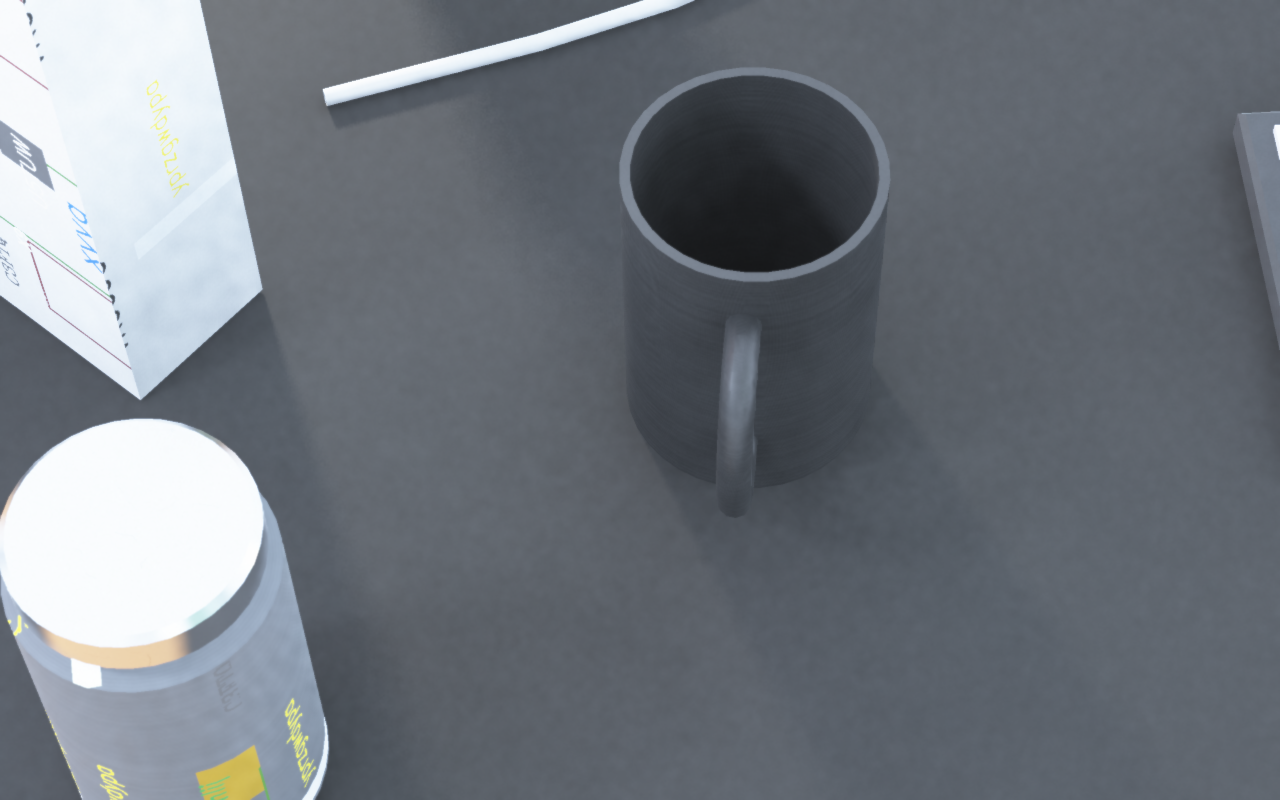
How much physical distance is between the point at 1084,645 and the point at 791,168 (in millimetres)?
163

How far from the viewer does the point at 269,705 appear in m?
0.725

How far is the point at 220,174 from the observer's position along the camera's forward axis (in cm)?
83.4

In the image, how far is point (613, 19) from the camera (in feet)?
3.098

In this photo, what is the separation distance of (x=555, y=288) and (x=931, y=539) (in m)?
0.146

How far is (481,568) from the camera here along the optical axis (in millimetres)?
834

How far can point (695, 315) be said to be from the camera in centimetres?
77.9

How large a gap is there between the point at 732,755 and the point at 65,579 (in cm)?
21.1

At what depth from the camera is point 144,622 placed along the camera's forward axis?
2.214 ft

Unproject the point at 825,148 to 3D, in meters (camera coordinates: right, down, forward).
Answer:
(0.054, -0.073, 0.814)

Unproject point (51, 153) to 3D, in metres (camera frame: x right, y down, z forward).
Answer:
(-0.162, -0.068, 0.774)

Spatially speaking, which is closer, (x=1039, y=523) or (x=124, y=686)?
(x=124, y=686)

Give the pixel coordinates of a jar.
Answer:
(161, 619)

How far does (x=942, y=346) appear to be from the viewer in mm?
875

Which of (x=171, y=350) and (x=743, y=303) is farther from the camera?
(x=171, y=350)

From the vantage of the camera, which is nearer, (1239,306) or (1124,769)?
(1124,769)

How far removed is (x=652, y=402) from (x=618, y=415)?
0.101 ft

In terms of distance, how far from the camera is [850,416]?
84.2cm
